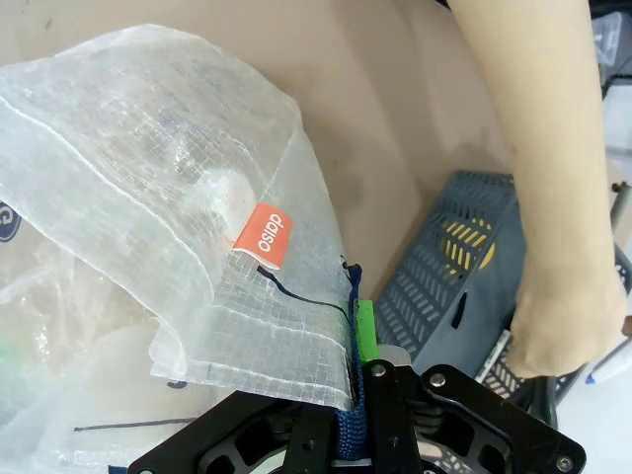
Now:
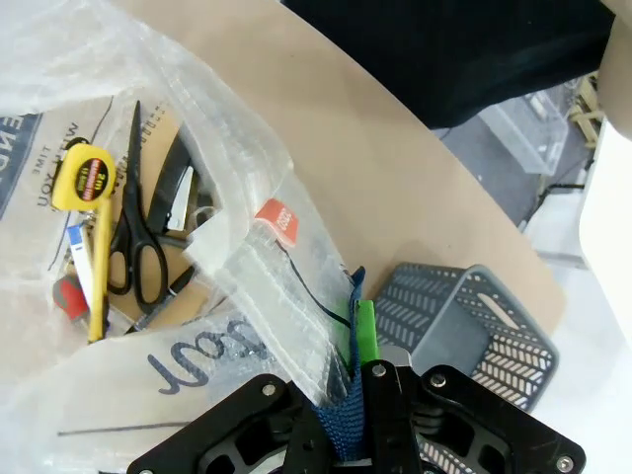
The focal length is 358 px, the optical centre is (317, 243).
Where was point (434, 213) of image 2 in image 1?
[486, 112]
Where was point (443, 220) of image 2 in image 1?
[498, 119]
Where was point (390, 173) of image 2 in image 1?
[430, 71]
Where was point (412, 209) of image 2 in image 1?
[461, 109]
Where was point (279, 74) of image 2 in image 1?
out of view
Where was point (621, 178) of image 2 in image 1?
out of view
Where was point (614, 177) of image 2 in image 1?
out of view
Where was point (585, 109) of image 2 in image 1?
out of view
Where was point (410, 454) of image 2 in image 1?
on the gripper
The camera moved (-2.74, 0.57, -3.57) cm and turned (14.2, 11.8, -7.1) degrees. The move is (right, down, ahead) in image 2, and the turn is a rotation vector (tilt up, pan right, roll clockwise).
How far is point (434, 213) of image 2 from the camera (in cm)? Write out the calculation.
In image 1: (486, 112)
Lens distortion: too large to triangulate
Estimated depth ≈ 43.6 cm
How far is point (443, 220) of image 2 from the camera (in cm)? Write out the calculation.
In image 1: (498, 119)
Lens distortion: too large to triangulate
Estimated depth ≈ 44.2 cm
